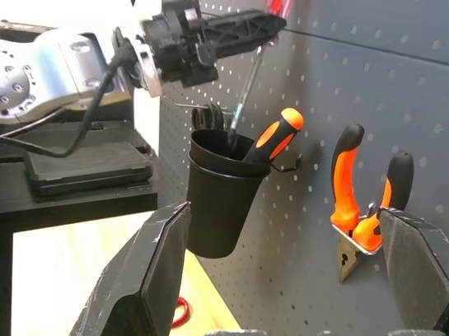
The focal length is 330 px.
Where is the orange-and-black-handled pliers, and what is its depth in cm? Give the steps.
Position in the image: (281, 132)
Opposite edges: (254, 162), (298, 112)
Apparent span = √((298 − 254)² + (162 − 112)²) = 67 px
Real span ≈ 5.9 cm
Depth = focal length × real span / apparent span = 330 × 5.9 / 67 = 29.1 cm
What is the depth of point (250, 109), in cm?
40.4
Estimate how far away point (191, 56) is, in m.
0.284
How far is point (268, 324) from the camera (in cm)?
43.3
